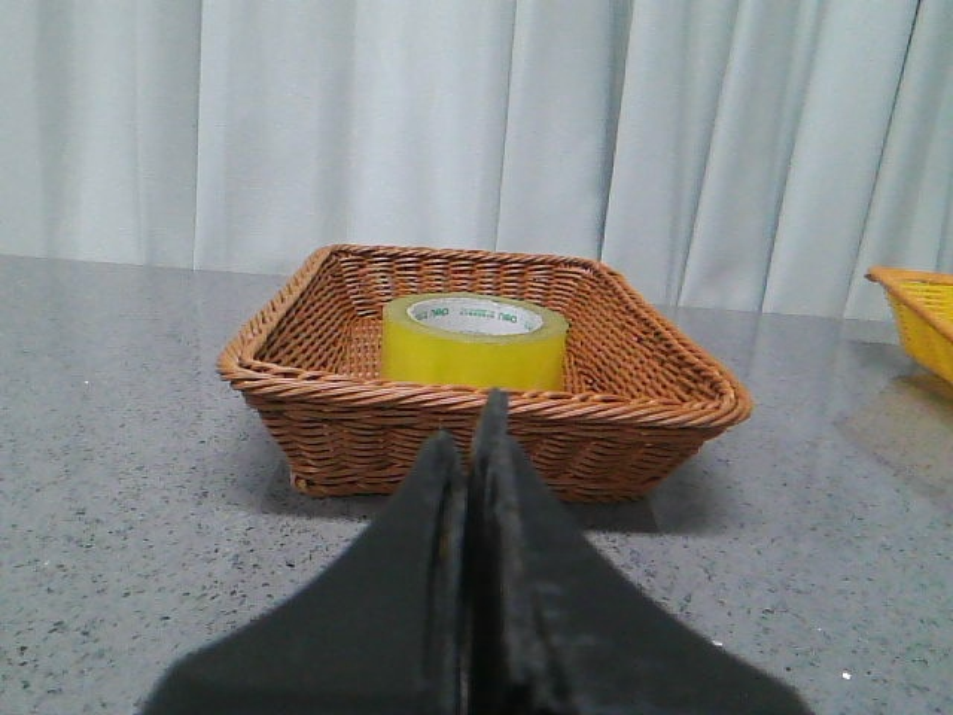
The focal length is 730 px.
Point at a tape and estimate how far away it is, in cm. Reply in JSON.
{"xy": [474, 338], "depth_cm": 38.9}
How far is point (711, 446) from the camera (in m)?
0.45
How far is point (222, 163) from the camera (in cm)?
75.1
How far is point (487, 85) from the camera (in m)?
0.74
